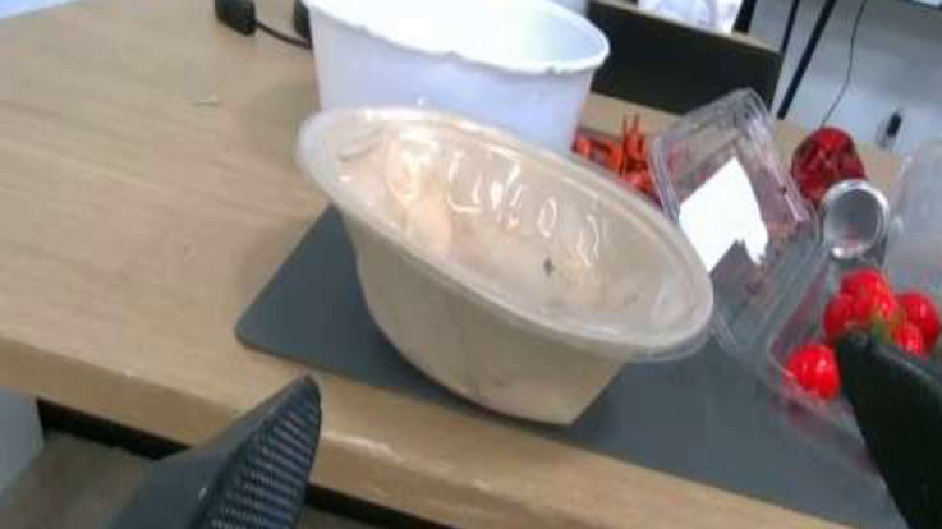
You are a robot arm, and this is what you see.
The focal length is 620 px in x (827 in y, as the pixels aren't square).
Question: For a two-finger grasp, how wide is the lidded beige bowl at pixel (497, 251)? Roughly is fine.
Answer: 16 centimetres

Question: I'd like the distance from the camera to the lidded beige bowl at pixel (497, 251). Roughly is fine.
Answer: 33 centimetres

